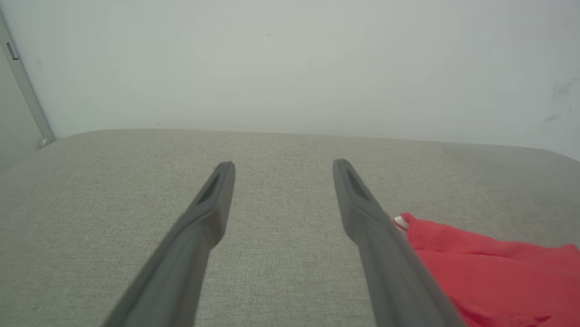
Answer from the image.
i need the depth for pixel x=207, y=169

About 359 mm

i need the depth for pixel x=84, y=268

About 227 mm

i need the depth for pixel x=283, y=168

About 374 mm

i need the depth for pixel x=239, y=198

About 312 mm

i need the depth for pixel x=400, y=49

About 562 mm

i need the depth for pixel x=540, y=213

About 330 mm

